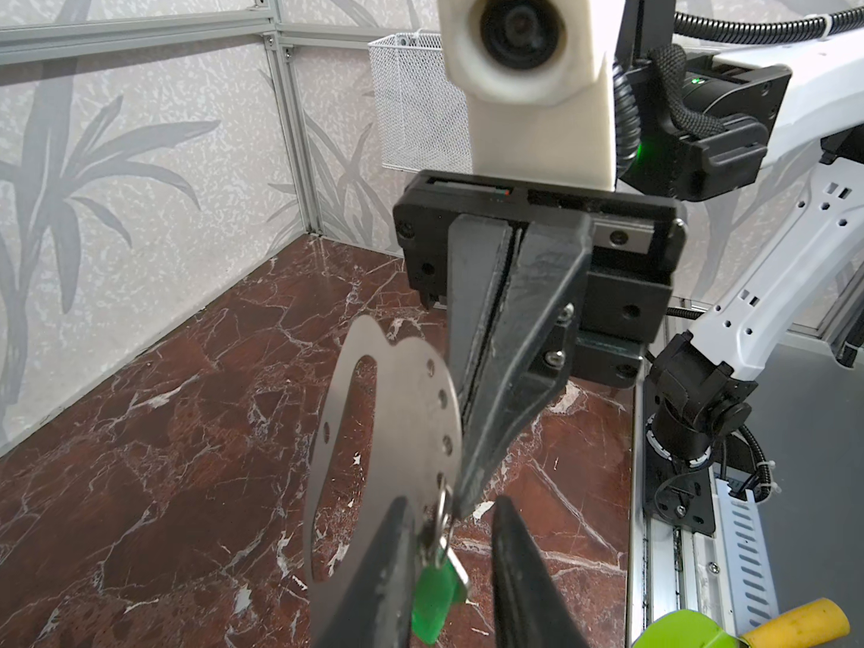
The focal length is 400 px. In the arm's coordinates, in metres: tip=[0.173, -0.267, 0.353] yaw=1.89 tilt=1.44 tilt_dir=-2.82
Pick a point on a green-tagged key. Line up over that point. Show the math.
Green-tagged key: pixel (448, 587)
Spot straight below the gripper: (448, 526)
Gap right in the picture ≈ -0.001 m
Gap up in the picture ≈ -0.005 m
Picture right, in the arm's axes = (cos(yaw), sin(yaw)) = (cos(1.89), sin(1.89)) = (-0.314, 0.949)
Picture up, in the arm's axes = (-sin(yaw), cos(yaw)) = (-0.949, -0.314)
Move = gap right · picture right + gap up · picture up = -0.001 · (-0.314, 0.949) + (-0.005) · (-0.949, -0.314) = (0.005, 0.001) m
Goal = tip + move = (0.173, -0.267) + (0.005, 0.001) = (0.178, -0.266) m
Distance to move = √(0.005² + 0.001²) = 0.005 m
Lined up before moving (within 0.02 m)? 0.005 < 0.02, so yes
